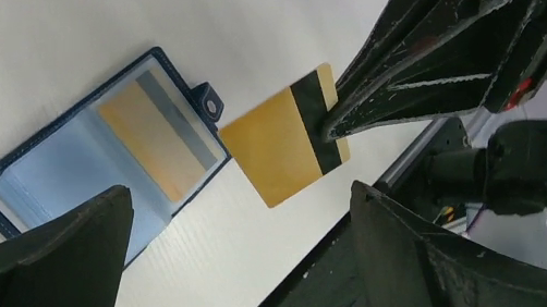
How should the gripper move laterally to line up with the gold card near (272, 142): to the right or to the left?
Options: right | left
right
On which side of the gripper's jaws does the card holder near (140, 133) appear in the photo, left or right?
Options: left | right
left
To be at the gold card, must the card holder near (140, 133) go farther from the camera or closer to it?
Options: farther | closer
closer
